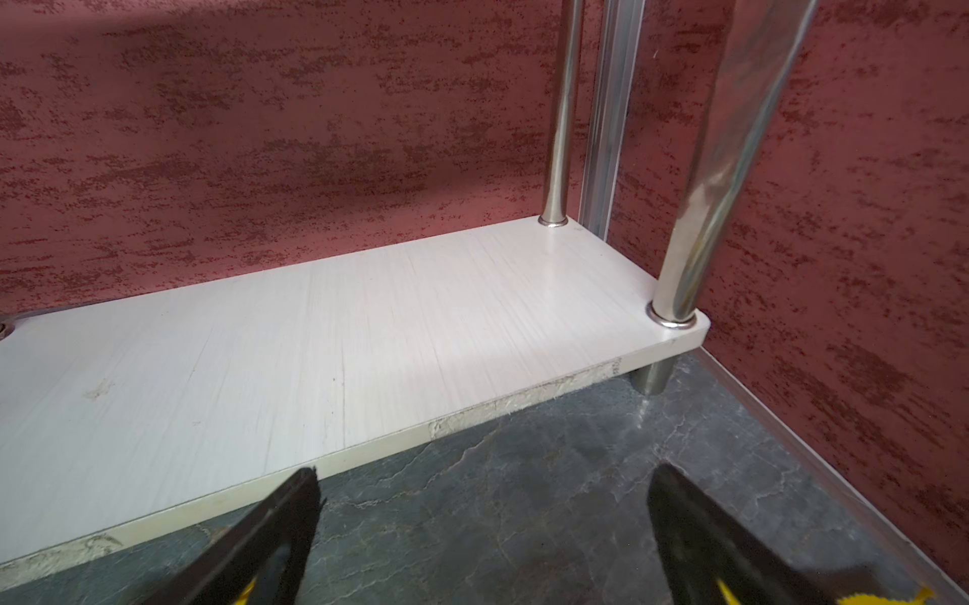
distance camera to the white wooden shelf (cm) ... 18.1
